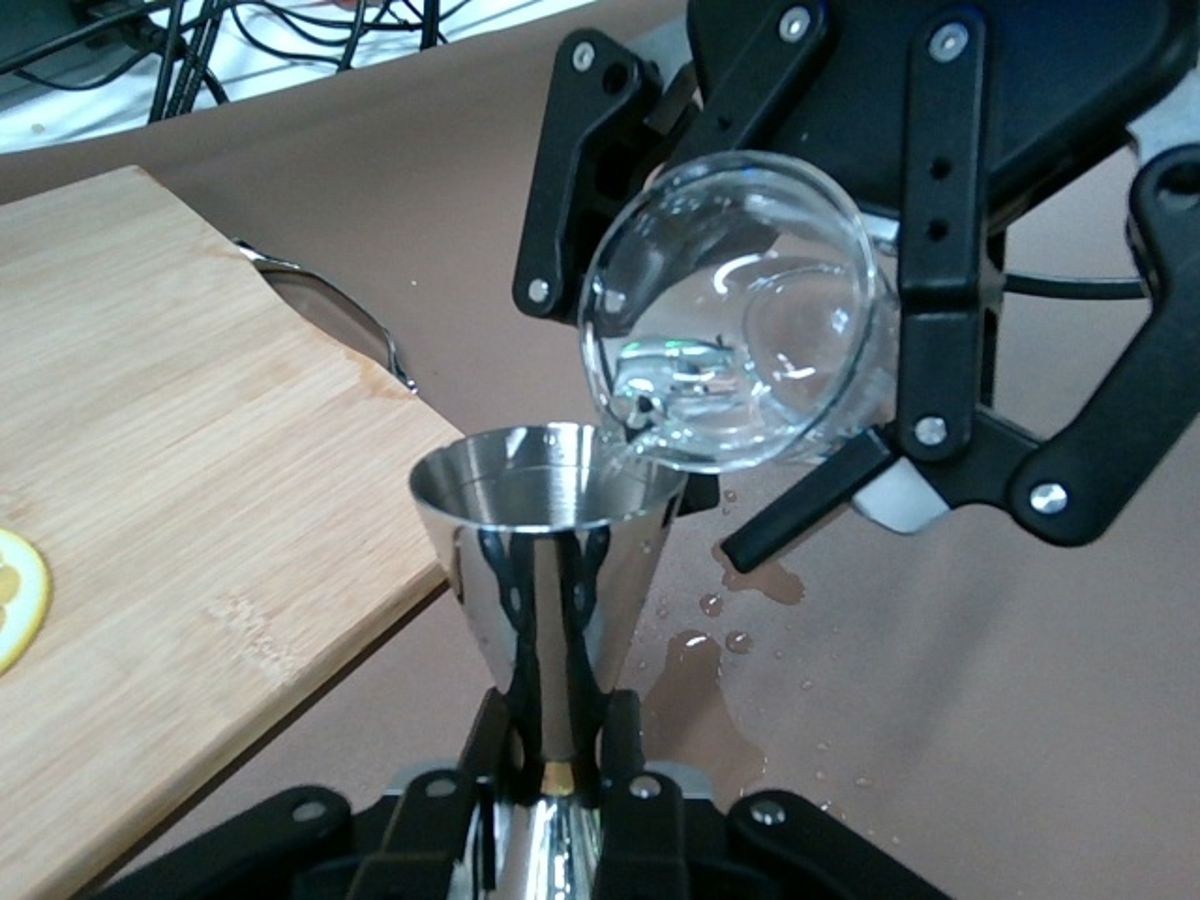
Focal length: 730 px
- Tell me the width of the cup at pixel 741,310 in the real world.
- Looks like 5.4cm.
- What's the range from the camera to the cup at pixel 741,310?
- About 12.5cm.
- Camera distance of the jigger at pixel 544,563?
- About 10.8cm from the camera.
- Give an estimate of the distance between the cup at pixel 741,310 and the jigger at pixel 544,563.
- Roughly 5.5cm.
